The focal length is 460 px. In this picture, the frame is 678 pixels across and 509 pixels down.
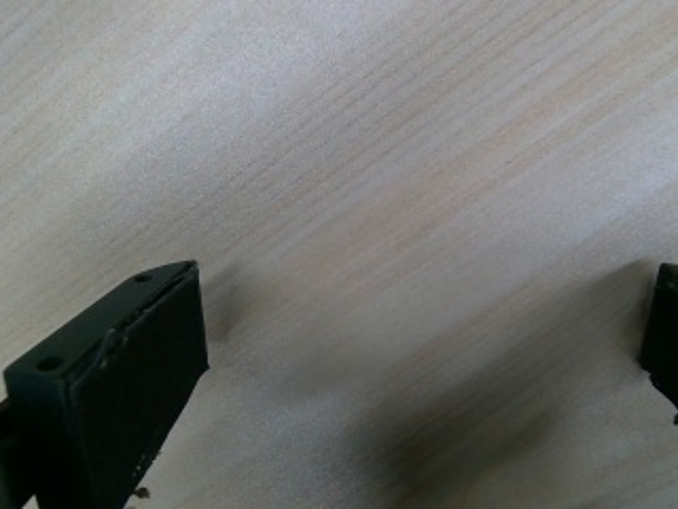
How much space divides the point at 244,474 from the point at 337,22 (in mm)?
106

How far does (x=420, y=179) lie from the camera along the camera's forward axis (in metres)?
0.097

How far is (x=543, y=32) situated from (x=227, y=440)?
115mm

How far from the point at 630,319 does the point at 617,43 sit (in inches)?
2.27

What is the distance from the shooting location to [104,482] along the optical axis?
0.064 m

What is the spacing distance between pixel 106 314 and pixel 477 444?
0.082 metres

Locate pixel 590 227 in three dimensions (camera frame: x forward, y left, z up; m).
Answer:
(0.093, -0.054, 0.006)

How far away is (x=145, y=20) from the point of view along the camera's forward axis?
102mm

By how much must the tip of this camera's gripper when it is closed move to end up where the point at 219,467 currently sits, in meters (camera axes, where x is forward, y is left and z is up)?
(0.003, 0.049, -0.045)

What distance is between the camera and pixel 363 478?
11.0cm

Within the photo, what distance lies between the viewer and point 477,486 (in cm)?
10.6

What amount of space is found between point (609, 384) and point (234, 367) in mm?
86

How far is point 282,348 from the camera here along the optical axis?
108 mm

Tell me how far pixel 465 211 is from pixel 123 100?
0.078 meters

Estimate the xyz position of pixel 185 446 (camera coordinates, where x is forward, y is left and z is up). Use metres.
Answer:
(0.116, 0.037, -0.047)

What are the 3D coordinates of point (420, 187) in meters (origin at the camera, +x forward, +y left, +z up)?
(0.098, -0.018, 0.014)

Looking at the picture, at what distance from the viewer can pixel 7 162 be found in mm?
111

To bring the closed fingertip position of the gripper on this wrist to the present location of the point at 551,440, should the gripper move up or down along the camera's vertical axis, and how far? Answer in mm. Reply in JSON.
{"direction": "down", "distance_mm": 35}

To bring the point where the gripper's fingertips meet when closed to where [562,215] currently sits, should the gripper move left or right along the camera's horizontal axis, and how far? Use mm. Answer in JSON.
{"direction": "right", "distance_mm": 27}

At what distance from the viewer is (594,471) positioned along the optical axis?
0.101m

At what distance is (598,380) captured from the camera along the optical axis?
0.098 meters

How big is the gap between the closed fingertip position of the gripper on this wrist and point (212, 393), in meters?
0.056
